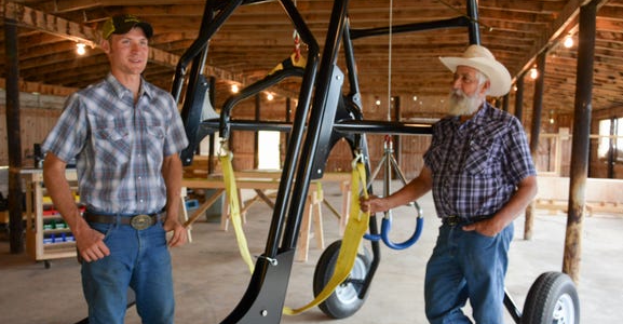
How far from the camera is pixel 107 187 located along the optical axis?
2.16 metres

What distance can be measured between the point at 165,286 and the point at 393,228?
6.60 metres

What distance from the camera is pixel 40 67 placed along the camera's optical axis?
1200 centimetres

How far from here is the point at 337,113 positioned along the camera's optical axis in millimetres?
2459

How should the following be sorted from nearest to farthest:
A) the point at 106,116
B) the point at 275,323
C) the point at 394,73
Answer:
the point at 275,323, the point at 106,116, the point at 394,73

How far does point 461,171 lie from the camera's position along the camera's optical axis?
2.38 meters

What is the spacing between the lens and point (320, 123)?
5.87ft

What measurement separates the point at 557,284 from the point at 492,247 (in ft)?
1.90

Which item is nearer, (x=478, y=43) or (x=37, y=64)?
(x=478, y=43)

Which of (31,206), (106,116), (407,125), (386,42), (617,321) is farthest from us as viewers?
(386,42)

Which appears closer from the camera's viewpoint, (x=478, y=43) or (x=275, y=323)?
(x=275, y=323)

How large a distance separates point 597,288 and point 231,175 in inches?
183

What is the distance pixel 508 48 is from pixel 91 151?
9.00 m

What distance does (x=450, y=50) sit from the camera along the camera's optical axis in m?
9.96

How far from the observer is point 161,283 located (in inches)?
90.4

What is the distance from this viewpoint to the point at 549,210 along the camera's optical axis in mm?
10282

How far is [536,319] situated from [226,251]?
4693 millimetres

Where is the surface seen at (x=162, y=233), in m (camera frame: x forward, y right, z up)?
(2.32, -0.68, -0.33)

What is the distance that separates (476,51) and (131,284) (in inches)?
78.0

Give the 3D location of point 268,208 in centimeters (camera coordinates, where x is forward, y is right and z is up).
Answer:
(1062, -90, -98)

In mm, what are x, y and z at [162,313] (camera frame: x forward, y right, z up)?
(2310, -674, -686)

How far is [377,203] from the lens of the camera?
2539 millimetres
